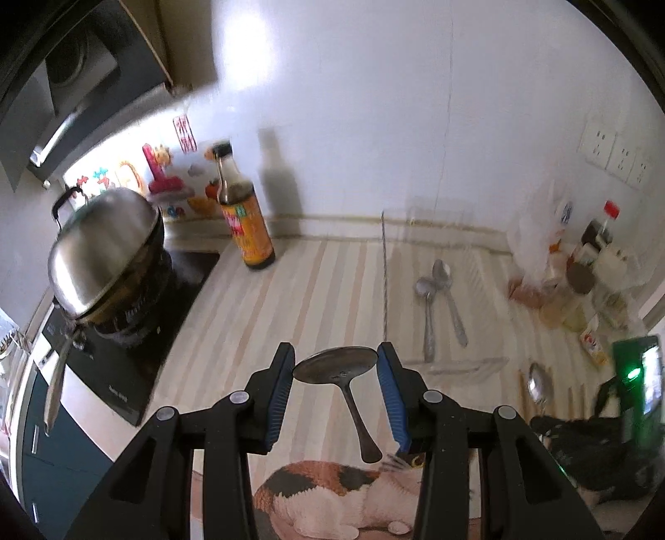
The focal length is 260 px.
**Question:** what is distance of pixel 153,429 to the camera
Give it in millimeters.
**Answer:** Approximately 54 mm

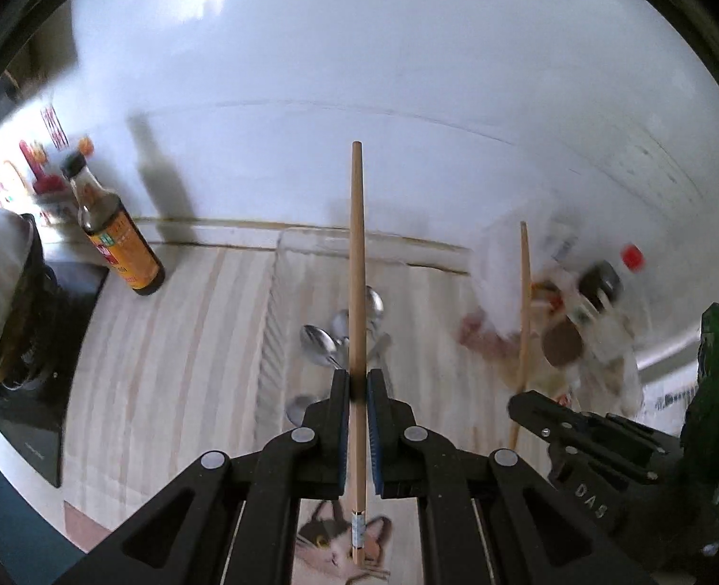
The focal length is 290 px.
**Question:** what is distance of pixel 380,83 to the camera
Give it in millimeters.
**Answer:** Approximately 204 mm

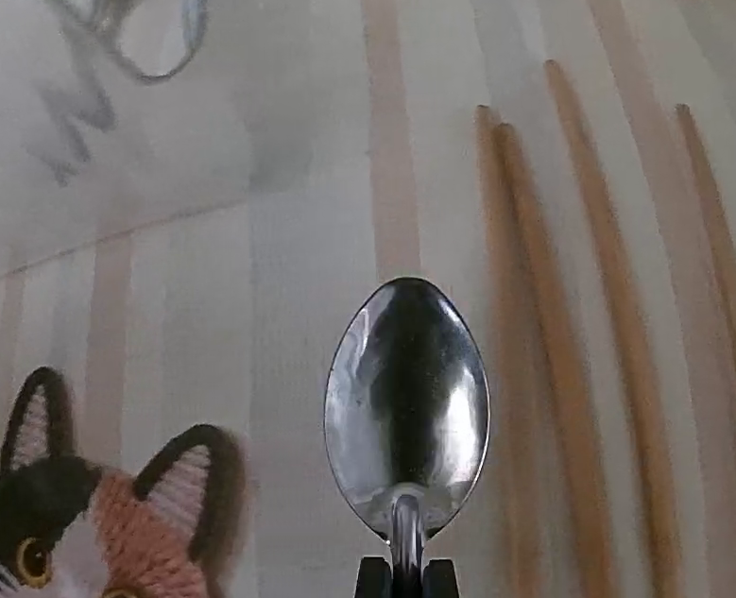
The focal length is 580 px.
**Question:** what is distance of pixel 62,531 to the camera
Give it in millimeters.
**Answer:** Approximately 151 mm

